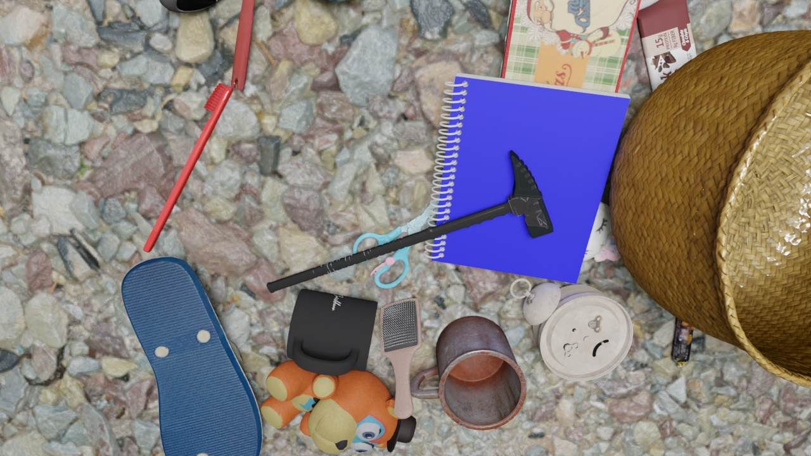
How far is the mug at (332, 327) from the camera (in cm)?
63.2
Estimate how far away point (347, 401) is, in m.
0.61
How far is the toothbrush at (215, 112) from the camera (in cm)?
64.4
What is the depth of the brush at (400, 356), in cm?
63.5
